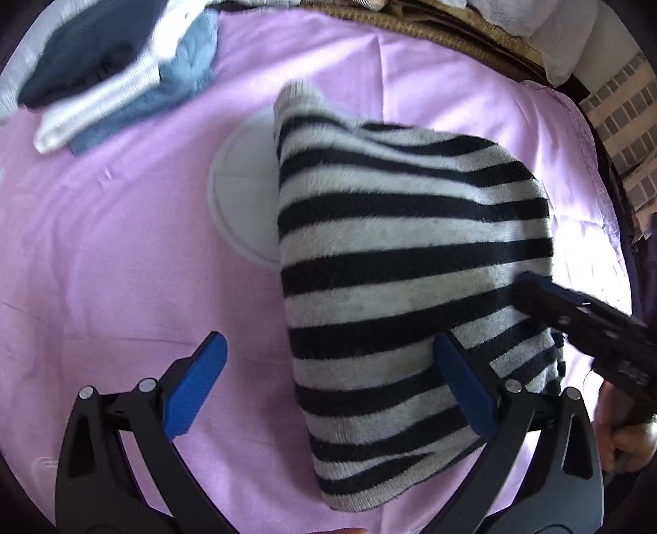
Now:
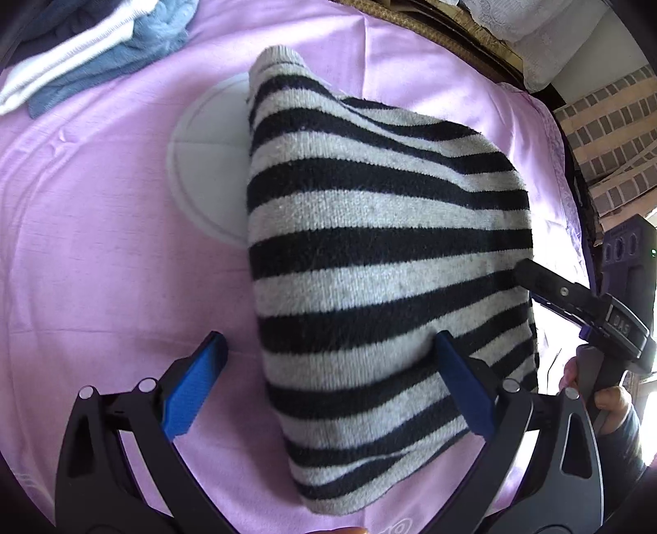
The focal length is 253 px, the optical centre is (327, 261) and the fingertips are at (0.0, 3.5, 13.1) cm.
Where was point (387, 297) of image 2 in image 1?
[399, 310]
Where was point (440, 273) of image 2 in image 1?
[453, 287]
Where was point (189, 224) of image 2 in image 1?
[230, 249]
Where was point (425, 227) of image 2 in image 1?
[436, 245]
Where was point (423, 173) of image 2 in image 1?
[435, 195]
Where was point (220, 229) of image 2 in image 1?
[257, 253]
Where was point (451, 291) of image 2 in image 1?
[465, 303]
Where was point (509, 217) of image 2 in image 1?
[528, 227]
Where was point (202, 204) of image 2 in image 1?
[240, 231]
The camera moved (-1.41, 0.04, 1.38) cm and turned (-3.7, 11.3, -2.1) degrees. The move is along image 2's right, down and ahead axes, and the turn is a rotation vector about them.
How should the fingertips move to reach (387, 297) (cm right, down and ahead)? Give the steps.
Match in image 1: (399, 310)
Lens distortion: small
Corrected for the turn = (399, 310) rotated by (3.7, -11.3, 2.1) degrees = (345, 293)
Disparity in x = 345 − 387 = -42 px
Pixels from centre = 345 − 327 = 18 px
Depth = (focal length × move right − pixels from centre × move ahead) ÷ disparity = (253 × (-1.41) − 18 × 1.38) ÷ (-42) = (-356.73 − 24.84) ÷ (-42) = -381.57 ÷ (-42) = 9.1 cm
Right of the camera = (x − centre x) × depth ÷ focal length = (387 − 327) × 9.1 ÷ 253 = 2.2 cm
Down from the camera = (y − centre y) × depth ÷ focal length = (297 − 261) × 9.1 ÷ 253 = 1.3 cm
Offset = (right, down, depth) − fingertips = (2.2, 1.3, 9.1) − (0.0, 3.5, 13.1) = (2.2, -2.2, -4.0) cm
If I closed now, would that point be between the fingertips? no
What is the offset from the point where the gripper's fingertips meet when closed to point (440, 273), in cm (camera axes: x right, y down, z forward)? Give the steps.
Match in image 1: (453, 287)
Lens distortion: too large to triangulate
Depth by eye ≈ 11.4 cm
Right of the camera ≈ 5.5 cm
Down from the camera ≈ 0.6 cm
Offset = (right, down, depth) − fingertips = (5.5, 0.6, 11.4) − (0.0, 3.5, 13.1) = (5.5, -2.9, -1.7) cm
If I closed now, would that point be between the fingertips? no
